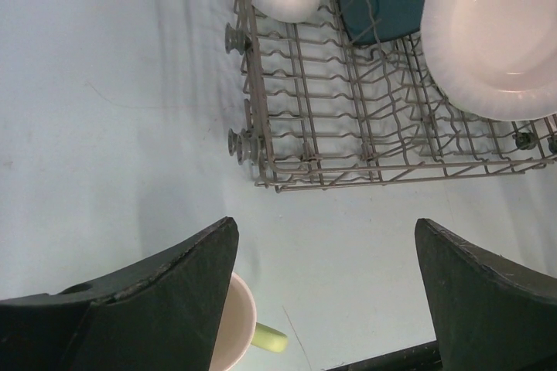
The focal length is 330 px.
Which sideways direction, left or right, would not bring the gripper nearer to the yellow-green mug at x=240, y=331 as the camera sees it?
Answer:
right
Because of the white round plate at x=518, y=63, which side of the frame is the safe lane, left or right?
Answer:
left
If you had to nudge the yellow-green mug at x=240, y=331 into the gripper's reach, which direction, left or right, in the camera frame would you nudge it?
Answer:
right
